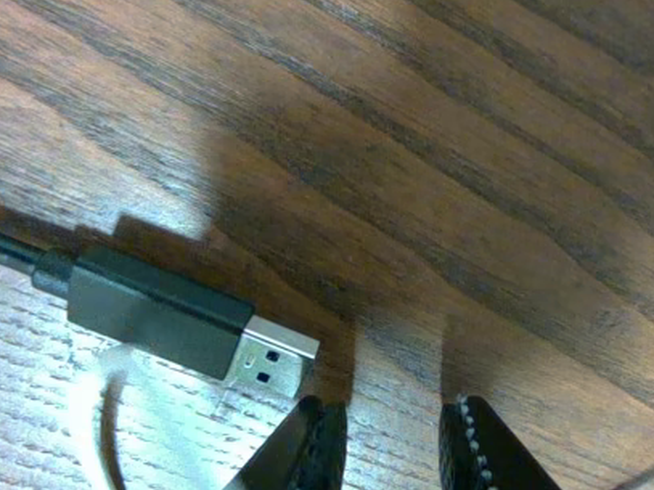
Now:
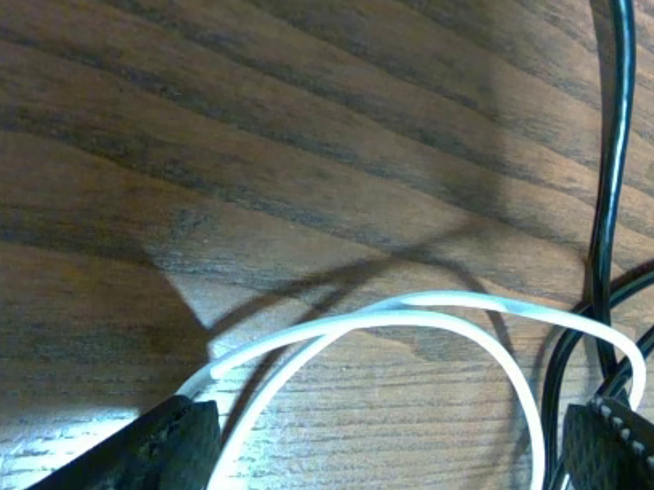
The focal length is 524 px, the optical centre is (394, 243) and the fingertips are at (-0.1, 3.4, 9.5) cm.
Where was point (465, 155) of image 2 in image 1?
out of view
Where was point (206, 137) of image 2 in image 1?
[648, 255]
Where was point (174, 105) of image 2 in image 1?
[635, 225]
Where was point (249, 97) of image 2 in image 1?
out of view
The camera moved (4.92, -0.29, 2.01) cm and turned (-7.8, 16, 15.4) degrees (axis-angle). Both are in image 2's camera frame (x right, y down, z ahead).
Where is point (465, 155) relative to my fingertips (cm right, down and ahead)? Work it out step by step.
In image 1: out of view, so can't triangulate
Depth ≈ 11.4 cm
Right of the camera = (x - centre x) × depth / focal length = (465 - 394) × 11.4 / 524 = 1.5 cm
Down from the camera = (y - centre y) × depth / focal length = (155 - 243) × 11.4 / 524 = -1.9 cm
Offset = (right, down, depth) - fingertips = (1.5, -1.9, 11.4) - (-0.1, 3.4, 9.5) = (1.6, -5.3, 1.9) cm
Between the fingers? no
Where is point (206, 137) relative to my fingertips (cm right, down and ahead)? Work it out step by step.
In image 1: (648, 255)
Lens distortion: small
With the camera's turn undone = (648, 255) rotated by (7.8, -16, -15.4) degrees = (474, 141)
Disparity in x = 474 - 206 = 268 px
Pixels from centre = 474 - 394 = 80 px
Depth = (focal length × move right - pixels from centre × move ahead) / disparity = (524 × 4.92 - 80 × 2.01) / 268 = (2578.08 - 160.8) / 268 = 2417.28 / 268 = 9.0 cm
Right of the camera = (x - centre x) × depth / focal length = (206 - 394) × 9.0 / 524 = -3.2 cm
Down from the camera = (y - centre y) × depth / focal length = (137 - 243) × 9.0 / 524 = -1.8 cm
Offset = (right, down, depth) - fingertips = (-3.2, -1.8, 9.0) - (-0.1, 3.4, 9.5) = (-3.1, -5.2, -0.5) cm
Between the fingers? no
